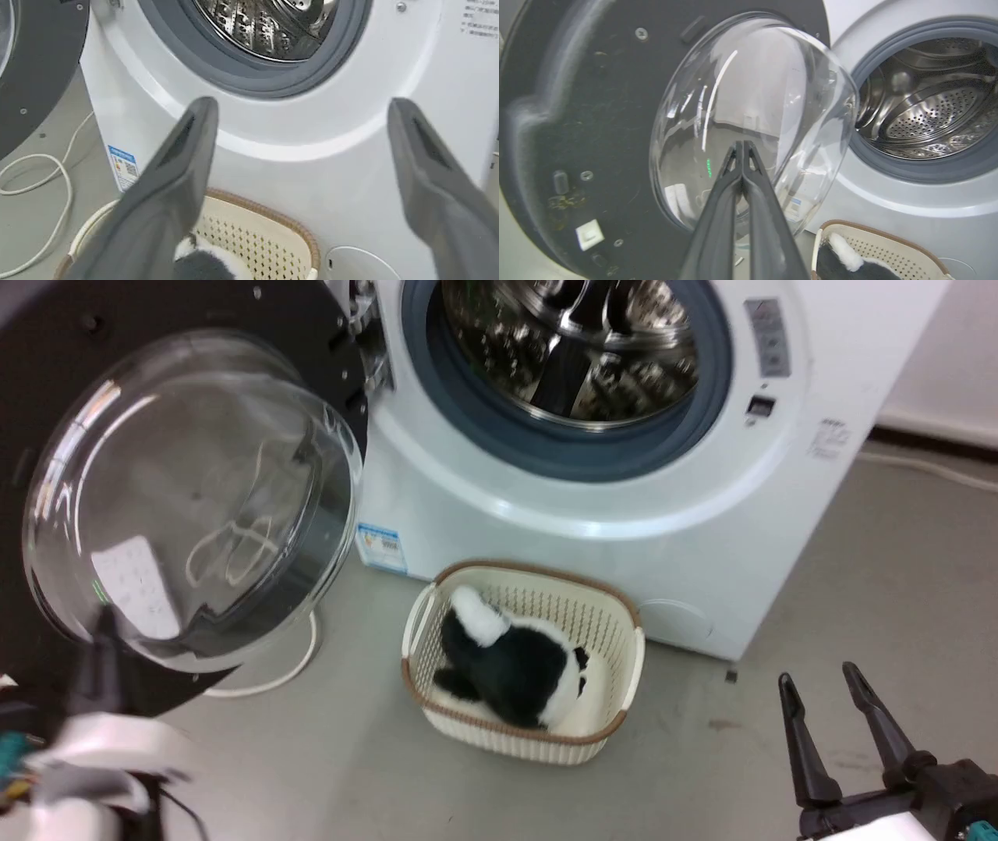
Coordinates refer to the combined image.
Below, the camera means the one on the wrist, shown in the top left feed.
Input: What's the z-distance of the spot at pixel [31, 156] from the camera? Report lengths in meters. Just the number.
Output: 1.028
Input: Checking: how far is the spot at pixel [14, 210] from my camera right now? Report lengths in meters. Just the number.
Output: 0.888
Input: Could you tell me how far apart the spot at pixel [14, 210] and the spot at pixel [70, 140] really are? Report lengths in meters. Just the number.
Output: 0.226
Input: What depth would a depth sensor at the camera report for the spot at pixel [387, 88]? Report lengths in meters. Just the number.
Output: 0.415
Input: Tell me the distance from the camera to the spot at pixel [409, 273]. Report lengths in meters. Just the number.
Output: 0.518
